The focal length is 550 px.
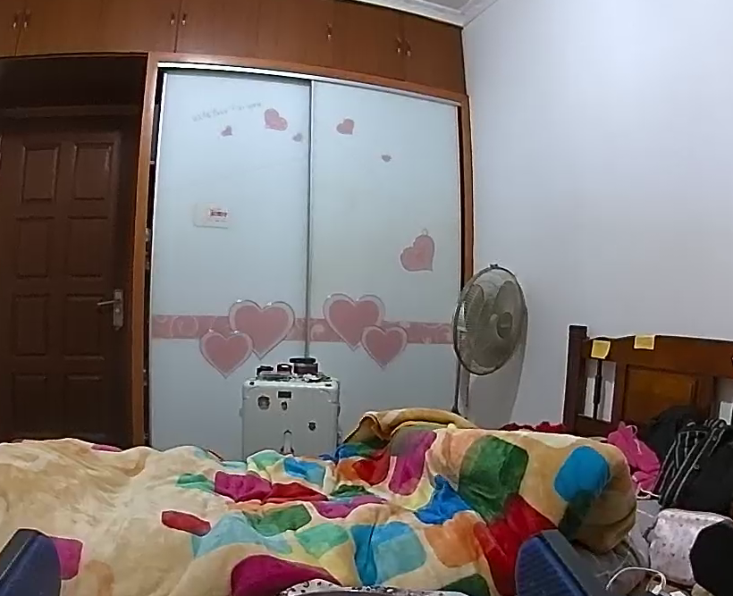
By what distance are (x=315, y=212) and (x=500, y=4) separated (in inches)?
56.28

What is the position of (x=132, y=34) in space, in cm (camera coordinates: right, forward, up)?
(-100.4, 214.8, 124.9)

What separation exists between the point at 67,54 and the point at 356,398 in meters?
2.063

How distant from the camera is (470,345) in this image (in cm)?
207.8

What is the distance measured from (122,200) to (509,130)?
1.981m

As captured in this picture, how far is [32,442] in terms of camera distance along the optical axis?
0.949m

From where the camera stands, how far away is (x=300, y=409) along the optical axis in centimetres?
198.3

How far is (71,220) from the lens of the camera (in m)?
2.602

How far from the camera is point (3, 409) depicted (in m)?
2.410

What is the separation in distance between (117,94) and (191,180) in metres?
0.815

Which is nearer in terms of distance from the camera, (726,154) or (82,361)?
(726,154)

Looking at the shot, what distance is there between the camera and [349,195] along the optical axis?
2.509 metres

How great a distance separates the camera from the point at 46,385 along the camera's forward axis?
98.57 inches

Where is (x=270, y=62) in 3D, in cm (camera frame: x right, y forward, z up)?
(-40.9, 237.2, 110.6)

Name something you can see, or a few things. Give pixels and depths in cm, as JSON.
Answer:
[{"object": "standing fan", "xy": [487, 320], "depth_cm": 210.9}, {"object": "rumpled multicoloured blanket", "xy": [287, 516], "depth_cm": 88.9}, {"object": "panelled wooden door", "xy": [59, 284], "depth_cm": 256.4}]

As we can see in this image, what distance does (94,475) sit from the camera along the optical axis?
3.013ft

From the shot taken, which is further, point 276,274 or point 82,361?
point 82,361

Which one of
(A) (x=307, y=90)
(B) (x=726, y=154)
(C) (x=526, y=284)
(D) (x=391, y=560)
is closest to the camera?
(D) (x=391, y=560)
